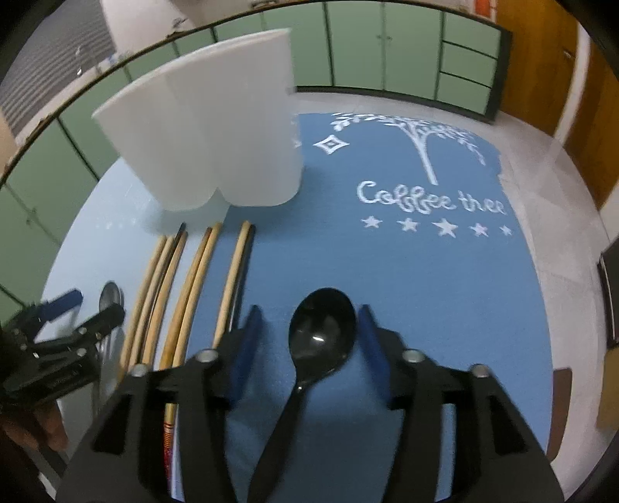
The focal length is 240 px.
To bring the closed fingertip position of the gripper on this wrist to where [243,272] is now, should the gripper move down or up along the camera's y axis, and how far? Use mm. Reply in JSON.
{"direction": "up", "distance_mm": 24}

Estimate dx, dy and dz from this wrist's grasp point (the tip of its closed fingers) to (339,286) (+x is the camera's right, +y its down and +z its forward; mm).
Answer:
(16, -17, 10)

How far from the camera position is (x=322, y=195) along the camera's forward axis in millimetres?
179

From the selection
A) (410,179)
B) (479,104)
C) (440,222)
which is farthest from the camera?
(479,104)

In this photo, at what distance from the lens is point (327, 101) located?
137.5 cm

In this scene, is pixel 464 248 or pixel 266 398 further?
pixel 464 248

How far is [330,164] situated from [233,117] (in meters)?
0.11

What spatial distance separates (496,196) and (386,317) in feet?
0.51

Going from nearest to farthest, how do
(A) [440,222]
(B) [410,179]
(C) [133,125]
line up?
(C) [133,125] < (A) [440,222] < (B) [410,179]

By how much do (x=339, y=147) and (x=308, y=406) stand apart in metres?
0.21

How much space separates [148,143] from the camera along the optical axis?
0.12 m

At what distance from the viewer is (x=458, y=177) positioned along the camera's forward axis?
0.18 meters

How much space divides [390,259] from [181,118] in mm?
158

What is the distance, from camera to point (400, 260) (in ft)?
0.47

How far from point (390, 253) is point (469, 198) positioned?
0.09 meters

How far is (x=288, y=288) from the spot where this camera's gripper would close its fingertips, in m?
0.03

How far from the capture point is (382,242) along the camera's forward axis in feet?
0.50

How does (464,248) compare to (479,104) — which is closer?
(464,248)

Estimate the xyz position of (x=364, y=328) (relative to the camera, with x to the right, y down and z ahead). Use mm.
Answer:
(26, 36, 108)

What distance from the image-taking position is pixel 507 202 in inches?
6.13

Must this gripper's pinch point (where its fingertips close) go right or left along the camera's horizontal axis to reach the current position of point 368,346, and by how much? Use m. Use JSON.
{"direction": "right", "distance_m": 0.025}

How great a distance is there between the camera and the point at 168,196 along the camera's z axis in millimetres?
175

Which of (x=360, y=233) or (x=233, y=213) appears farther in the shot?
(x=233, y=213)

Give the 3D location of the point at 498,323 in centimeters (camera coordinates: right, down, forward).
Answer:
(11.9, 4.5, 11.0)

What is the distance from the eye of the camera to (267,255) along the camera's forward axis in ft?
0.51

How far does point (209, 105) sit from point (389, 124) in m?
0.20

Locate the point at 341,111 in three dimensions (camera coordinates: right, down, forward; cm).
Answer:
(19.0, -87.1, 127.0)
